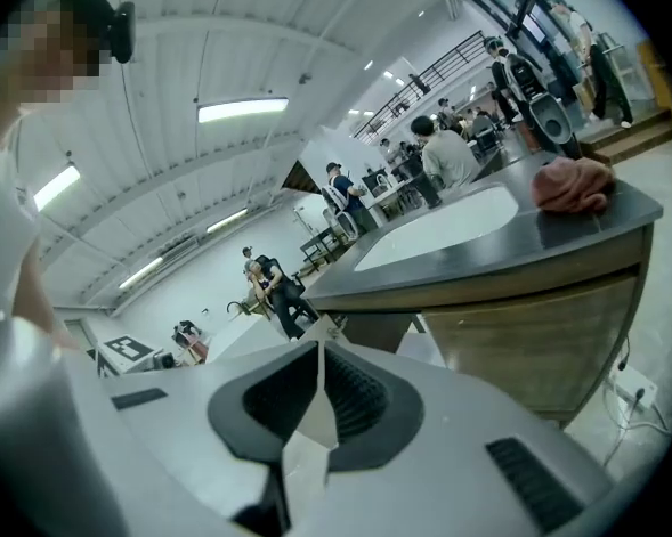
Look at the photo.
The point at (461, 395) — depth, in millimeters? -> Around 50 millimeters.
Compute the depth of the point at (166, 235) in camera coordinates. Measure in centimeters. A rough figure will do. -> About 254 centimeters.
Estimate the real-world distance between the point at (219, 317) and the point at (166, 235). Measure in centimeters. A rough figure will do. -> Straight line: 226 centimeters.
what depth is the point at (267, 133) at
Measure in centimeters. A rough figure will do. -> Approximately 243 centimeters.
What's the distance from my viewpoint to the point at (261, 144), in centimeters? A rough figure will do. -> About 249 centimeters from the camera.
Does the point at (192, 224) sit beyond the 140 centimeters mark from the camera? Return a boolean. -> True
